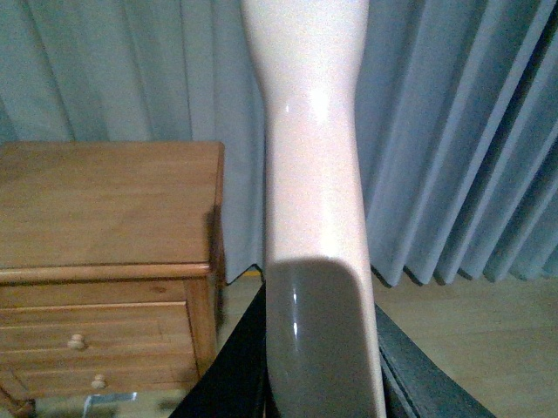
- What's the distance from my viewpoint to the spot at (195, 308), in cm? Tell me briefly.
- 57.5 cm or so.
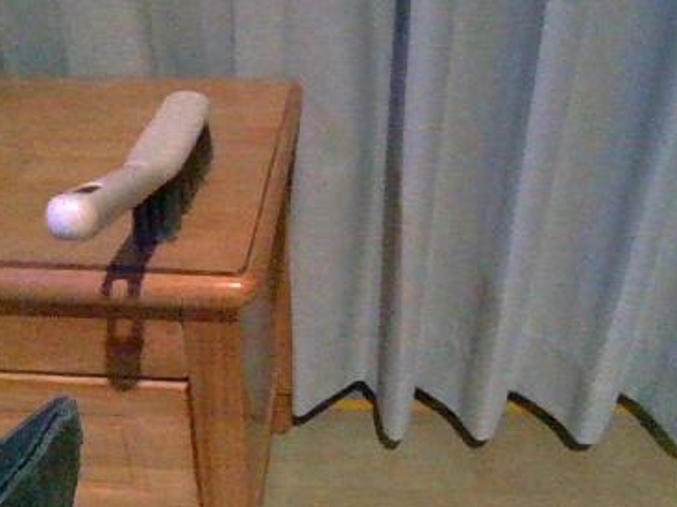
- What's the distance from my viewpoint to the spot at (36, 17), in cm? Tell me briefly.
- 80.0 cm or so.
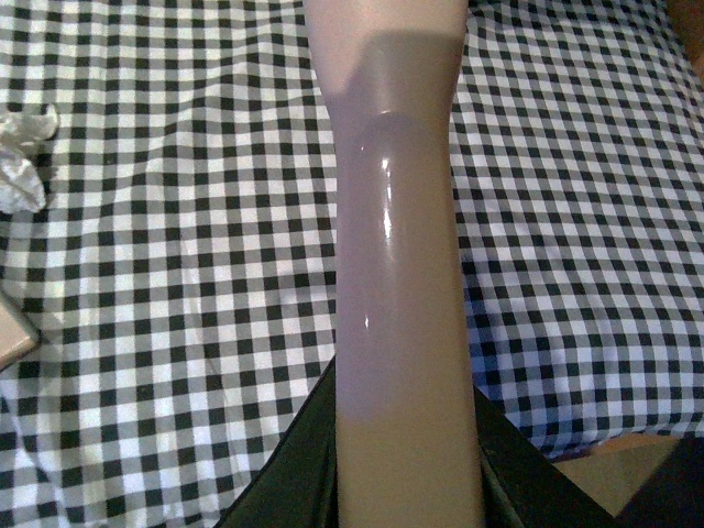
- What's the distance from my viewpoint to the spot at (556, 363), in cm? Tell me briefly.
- 32.4 cm or so.
